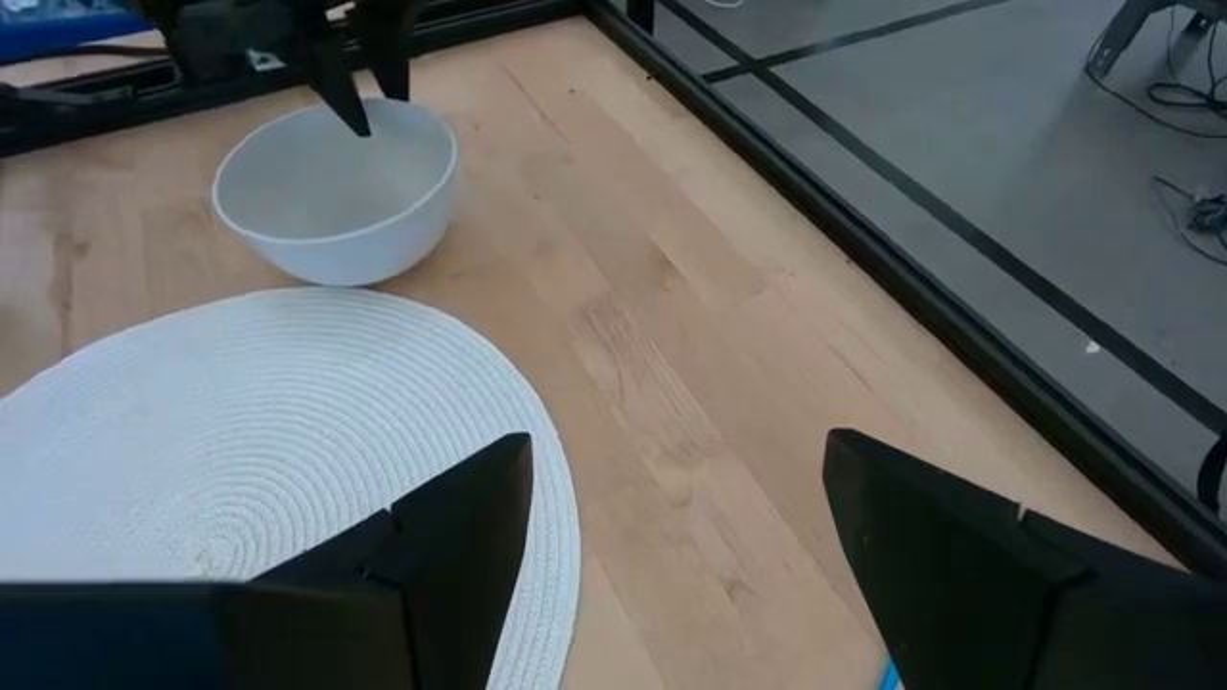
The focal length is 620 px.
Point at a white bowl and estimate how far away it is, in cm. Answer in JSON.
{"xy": [334, 198], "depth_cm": 43.9}
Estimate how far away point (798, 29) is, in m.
2.390
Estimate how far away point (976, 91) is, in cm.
209.2
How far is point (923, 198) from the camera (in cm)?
174.9
